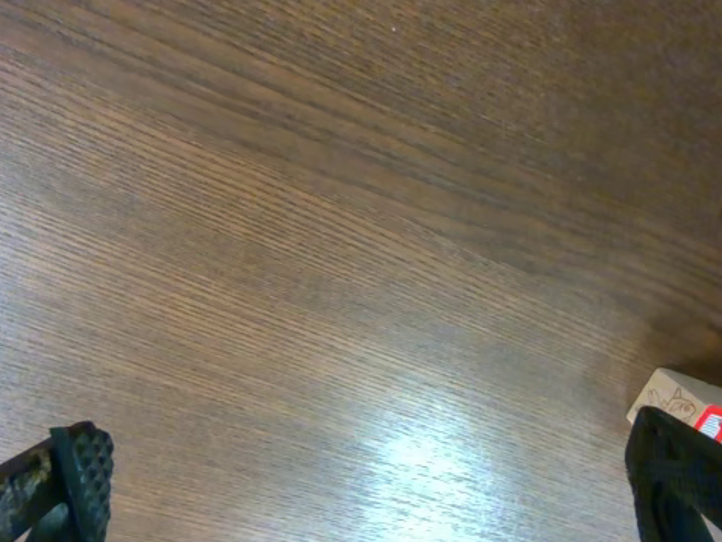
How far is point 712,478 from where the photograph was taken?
0.069 meters

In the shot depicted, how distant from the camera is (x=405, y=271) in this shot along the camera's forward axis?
0.198 m

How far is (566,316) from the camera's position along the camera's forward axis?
214 mm

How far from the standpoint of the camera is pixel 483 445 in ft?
0.760

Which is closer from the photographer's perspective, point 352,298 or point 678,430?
point 678,430

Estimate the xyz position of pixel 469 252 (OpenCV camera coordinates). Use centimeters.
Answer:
(4.3, -0.7, 19.9)

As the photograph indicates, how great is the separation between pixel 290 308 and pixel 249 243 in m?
0.031

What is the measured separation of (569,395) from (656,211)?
8.9 centimetres

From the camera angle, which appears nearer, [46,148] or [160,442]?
[46,148]

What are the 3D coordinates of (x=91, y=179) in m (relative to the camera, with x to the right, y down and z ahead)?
(-0.095, -0.032, 0.172)

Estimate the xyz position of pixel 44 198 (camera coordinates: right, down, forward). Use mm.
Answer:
(-112, -26, 172)

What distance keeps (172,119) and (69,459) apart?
0.409 feet

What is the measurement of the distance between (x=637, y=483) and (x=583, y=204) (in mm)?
135

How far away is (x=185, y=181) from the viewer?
0.579 feet

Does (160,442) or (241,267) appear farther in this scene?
(160,442)

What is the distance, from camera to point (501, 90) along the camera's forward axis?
0.179m

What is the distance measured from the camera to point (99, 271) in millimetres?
183

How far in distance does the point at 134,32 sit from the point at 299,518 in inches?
8.45

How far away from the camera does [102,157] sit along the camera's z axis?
0.170m

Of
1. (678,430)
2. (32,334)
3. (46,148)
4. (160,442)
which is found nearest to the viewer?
(678,430)

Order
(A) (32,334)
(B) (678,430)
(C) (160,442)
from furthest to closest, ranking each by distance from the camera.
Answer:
(C) (160,442)
(A) (32,334)
(B) (678,430)

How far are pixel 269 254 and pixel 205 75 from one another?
0.067m

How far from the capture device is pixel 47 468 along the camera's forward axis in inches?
2.94
